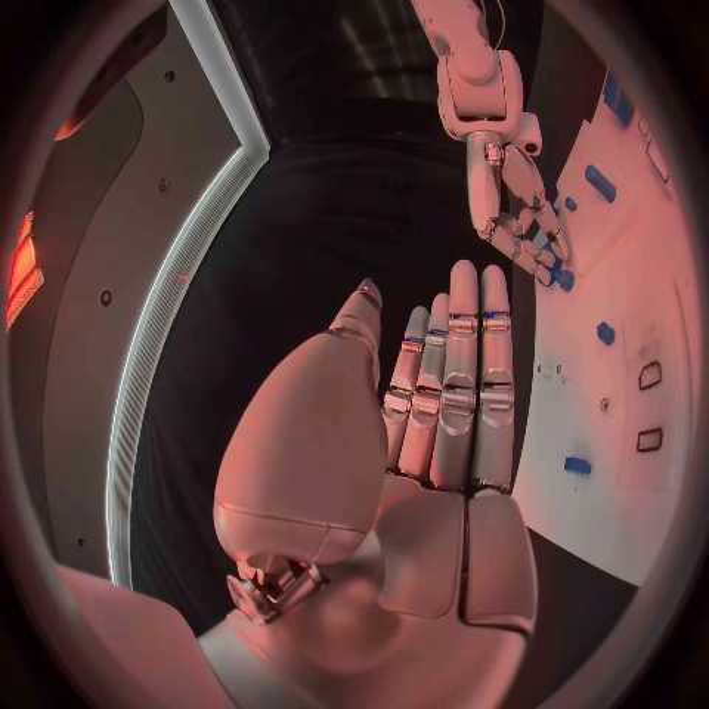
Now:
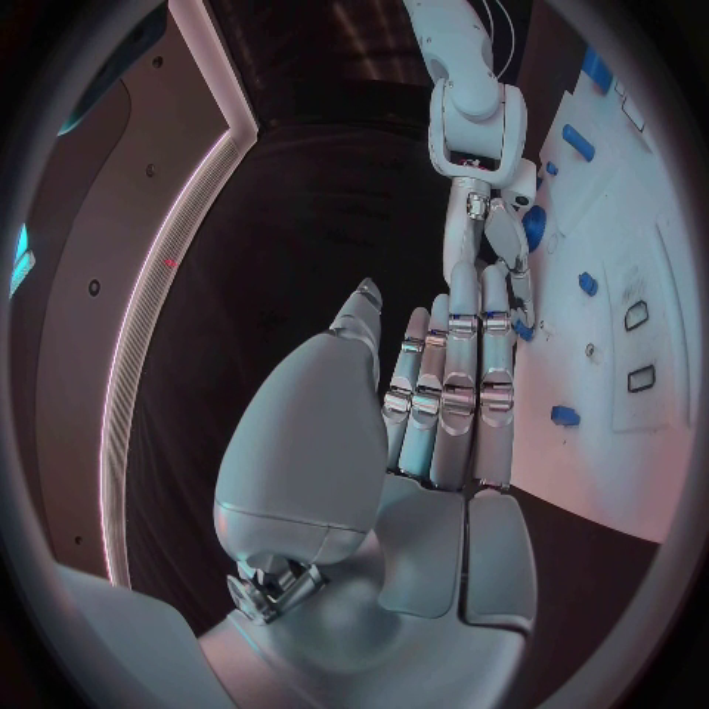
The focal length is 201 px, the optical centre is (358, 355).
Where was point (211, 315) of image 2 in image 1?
[223, 333]
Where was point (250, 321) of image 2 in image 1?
[261, 342]
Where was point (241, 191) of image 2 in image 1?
[253, 208]
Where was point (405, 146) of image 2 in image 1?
[417, 166]
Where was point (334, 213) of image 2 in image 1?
[347, 235]
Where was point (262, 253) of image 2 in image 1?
[274, 273]
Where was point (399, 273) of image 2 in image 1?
[412, 299]
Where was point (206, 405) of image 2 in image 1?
[215, 423]
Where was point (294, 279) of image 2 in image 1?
[306, 302]
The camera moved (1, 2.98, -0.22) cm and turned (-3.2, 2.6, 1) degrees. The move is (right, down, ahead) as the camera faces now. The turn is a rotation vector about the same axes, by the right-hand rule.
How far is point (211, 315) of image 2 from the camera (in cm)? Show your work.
Match in image 1: (223, 333)
Lens distortion: too large to triangulate
Estimated depth ≈ 70.2 cm
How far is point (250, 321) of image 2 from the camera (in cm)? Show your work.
Match in image 1: (261, 342)
Lens distortion: too large to triangulate
Estimated depth ≈ 66.0 cm
